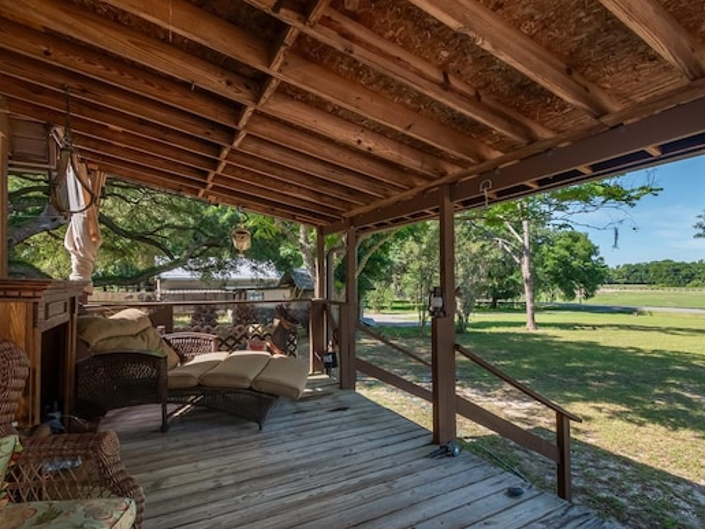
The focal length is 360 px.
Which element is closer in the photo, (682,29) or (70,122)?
(682,29)

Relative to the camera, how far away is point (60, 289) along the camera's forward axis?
266 centimetres

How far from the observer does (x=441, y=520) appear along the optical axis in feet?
6.95

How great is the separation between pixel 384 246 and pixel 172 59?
9639mm

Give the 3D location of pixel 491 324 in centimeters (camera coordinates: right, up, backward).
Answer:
(649, -280, -1640)

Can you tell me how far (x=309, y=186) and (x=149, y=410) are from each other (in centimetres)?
298

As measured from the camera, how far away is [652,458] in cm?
400

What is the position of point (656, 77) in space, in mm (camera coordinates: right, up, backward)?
(1489, 913, -1707)

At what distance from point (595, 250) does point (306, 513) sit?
2392cm

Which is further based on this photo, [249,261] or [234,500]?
[249,261]

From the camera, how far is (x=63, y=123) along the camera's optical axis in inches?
142

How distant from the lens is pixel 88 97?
8.96 feet

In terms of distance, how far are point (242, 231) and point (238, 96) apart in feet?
14.7

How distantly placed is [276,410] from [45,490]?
255 centimetres

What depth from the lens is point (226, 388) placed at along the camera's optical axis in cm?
347

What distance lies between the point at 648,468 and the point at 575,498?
1402 mm

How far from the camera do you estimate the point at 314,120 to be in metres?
2.54

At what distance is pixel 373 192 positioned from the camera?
3869 millimetres

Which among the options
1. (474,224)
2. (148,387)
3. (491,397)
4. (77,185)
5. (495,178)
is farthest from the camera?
(474,224)

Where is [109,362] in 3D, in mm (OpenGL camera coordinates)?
(-2099, -863, -3276)

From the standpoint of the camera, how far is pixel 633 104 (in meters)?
1.88

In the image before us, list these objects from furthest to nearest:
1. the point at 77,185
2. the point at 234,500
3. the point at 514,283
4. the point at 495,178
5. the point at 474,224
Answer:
the point at 514,283, the point at 474,224, the point at 77,185, the point at 495,178, the point at 234,500

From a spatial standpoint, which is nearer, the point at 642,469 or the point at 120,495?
the point at 120,495
